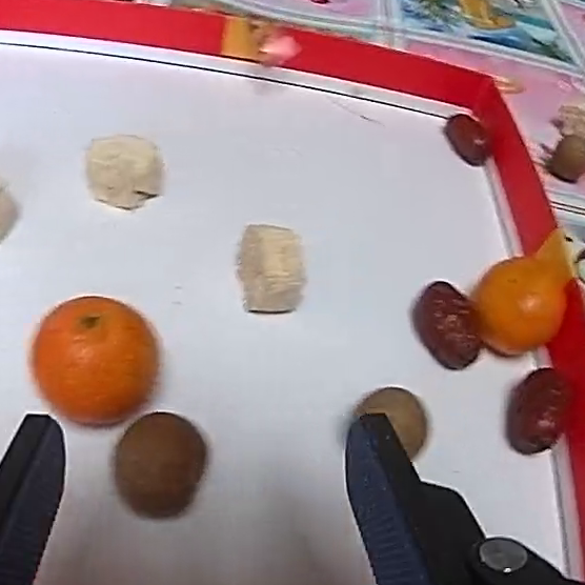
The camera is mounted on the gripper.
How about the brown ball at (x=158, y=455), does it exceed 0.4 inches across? yes
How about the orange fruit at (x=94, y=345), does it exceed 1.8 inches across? no
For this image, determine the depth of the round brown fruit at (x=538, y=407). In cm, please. 17.5 centimetres
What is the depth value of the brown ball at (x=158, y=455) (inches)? 5.9 inches
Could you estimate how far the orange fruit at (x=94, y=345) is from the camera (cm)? 15.6 centimetres
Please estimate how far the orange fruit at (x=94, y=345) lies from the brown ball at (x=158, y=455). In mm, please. 31 millimetres
